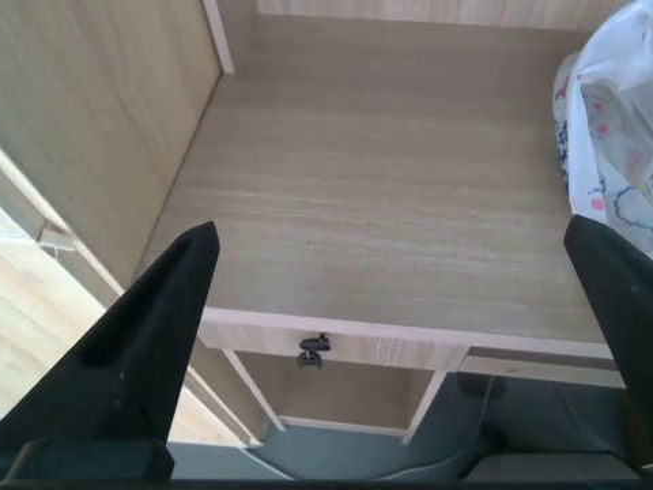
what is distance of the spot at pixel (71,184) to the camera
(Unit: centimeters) 31.1 cm
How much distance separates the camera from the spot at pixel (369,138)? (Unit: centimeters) 49.0 cm
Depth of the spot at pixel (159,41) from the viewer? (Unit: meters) 0.412 m
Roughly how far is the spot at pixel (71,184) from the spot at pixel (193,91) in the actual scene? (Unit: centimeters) 21.8 cm
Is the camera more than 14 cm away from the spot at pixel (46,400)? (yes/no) no
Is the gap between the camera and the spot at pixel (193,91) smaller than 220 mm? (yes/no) no
